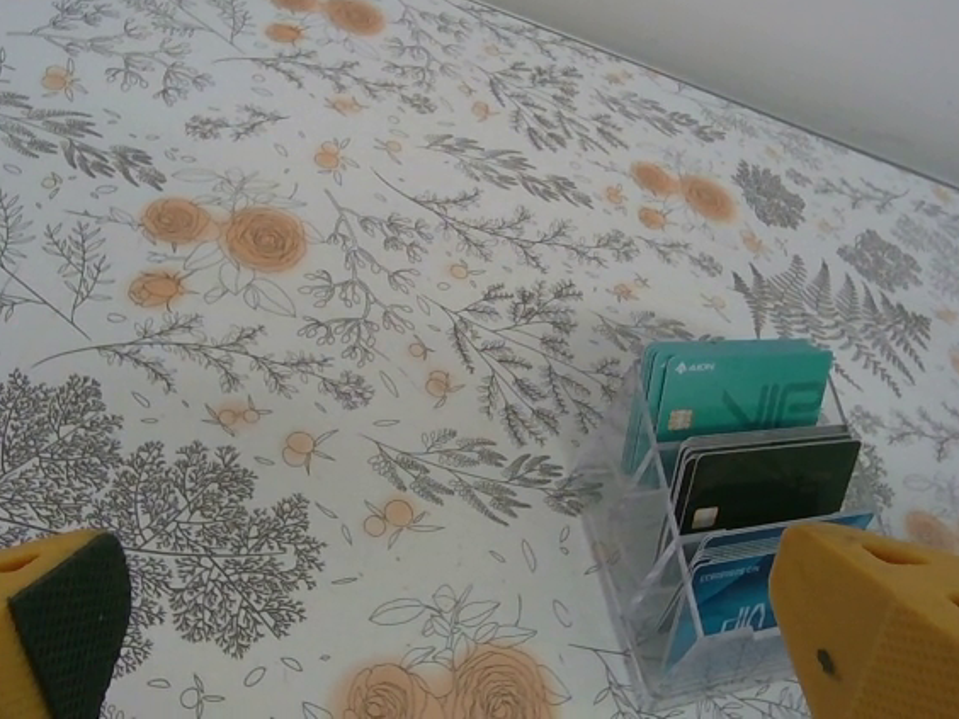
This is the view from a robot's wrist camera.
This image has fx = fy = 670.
To drag the rack at (x=631, y=537) toward the middle of the image, which side of it do you hold, left or right?
A: right B: left
Answer: B
Is the teal card at (x=738, y=390) less or more of a hazard to an arm working on the right side of the view than to one on the left?
A: less B: more
Answer: B
Going from the top of the image toward the bottom, which do you get to later: the blue card at (x=726, y=604) or the teal card at (x=738, y=390)?
A: the teal card B: the blue card
Answer: B
